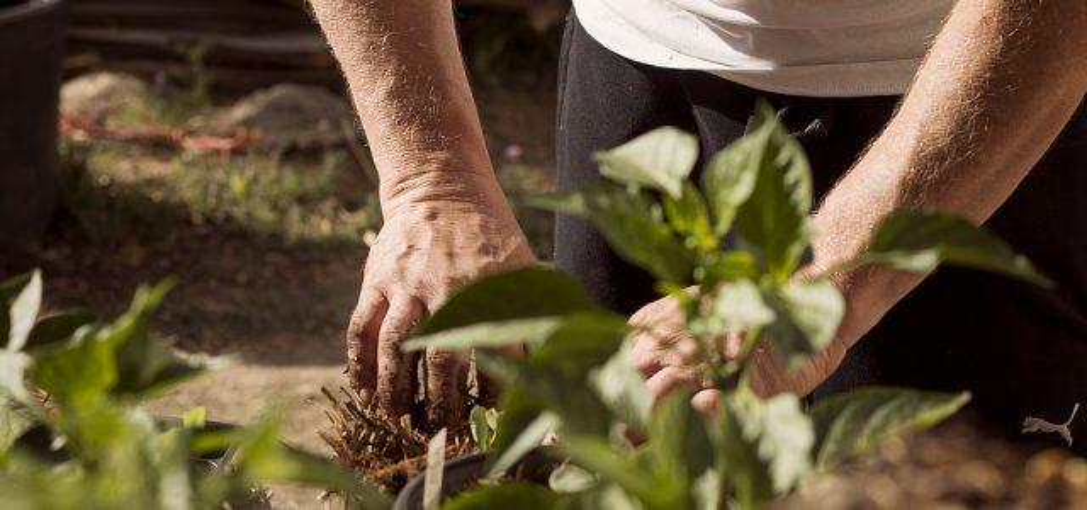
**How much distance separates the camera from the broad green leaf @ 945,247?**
approximately 0.94 metres

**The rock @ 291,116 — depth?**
approximately 3.56 metres

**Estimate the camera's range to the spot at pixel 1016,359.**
approximately 1.57 metres

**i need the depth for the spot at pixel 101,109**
approximately 3.58 metres

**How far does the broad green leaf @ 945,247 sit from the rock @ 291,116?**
approximately 2.67 metres

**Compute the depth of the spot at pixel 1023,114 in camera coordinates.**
approximately 1.35 metres

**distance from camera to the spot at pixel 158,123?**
approximately 3.53 metres

